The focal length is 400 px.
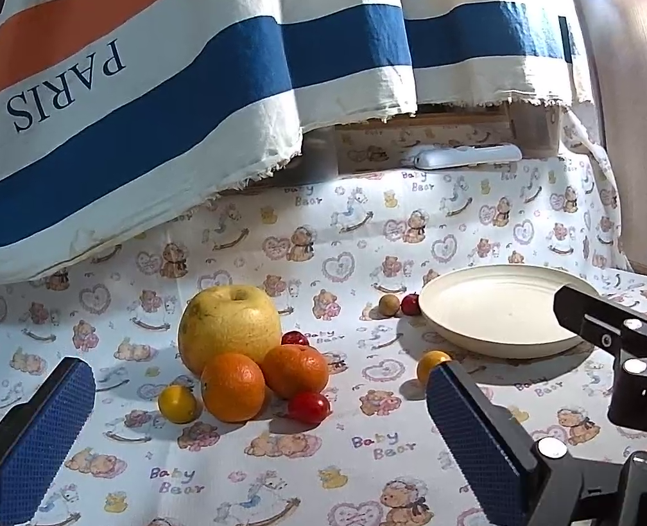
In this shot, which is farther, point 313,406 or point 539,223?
point 539,223

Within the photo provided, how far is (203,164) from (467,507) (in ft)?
0.967

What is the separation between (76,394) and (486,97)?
451 millimetres

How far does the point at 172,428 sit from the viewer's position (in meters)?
0.257

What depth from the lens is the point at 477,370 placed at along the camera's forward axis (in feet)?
0.977

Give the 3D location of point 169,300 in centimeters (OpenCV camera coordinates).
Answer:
(-15.8, 4.0, 38.5)

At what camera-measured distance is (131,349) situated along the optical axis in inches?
14.55

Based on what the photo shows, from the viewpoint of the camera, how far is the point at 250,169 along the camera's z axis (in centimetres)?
27.2

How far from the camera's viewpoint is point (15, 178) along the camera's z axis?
0.884 ft

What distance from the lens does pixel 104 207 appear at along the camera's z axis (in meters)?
0.293

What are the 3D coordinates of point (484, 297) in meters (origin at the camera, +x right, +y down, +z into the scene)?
(0.178, 0.038, 0.408)

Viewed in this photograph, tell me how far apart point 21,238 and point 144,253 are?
128mm

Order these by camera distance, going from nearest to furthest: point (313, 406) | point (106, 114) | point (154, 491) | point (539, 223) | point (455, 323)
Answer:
point (154, 491), point (313, 406), point (106, 114), point (455, 323), point (539, 223)

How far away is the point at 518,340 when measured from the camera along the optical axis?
324 millimetres

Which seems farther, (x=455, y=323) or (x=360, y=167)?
(x=360, y=167)

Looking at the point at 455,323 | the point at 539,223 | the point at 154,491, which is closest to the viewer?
the point at 154,491

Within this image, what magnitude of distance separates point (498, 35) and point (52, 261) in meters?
0.505

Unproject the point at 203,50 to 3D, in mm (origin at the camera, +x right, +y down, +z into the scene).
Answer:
(-88, -166, 264)

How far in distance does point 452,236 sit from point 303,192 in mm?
187

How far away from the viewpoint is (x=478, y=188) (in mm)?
445

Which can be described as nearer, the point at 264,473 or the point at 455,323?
the point at 264,473

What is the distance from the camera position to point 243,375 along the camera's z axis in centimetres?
25.9

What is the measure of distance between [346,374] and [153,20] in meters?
0.346
